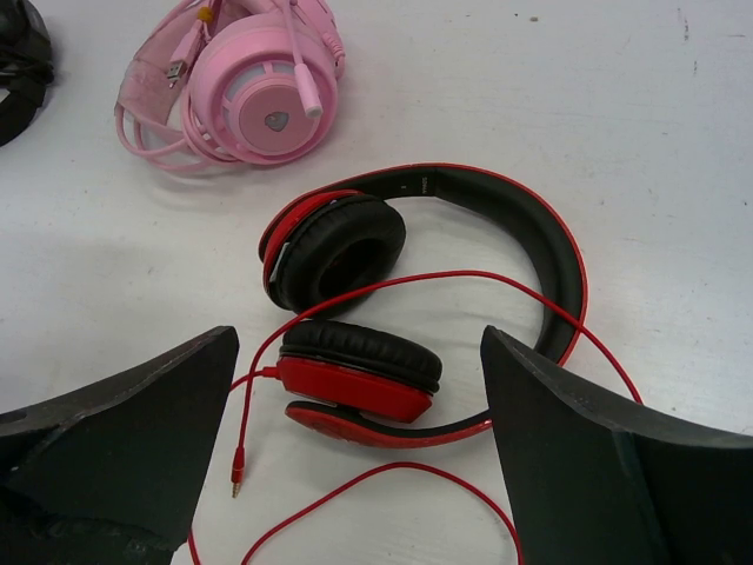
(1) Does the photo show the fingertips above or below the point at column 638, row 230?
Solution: The fingertips appear below the point at column 638, row 230 in the photo.
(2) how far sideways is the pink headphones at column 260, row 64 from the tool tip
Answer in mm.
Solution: About 72mm left, I think.
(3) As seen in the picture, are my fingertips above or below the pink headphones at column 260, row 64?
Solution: In the picture, the fingertips are below the pink headphones at column 260, row 64.
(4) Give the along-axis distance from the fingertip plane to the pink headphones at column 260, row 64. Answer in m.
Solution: About 0.223m.
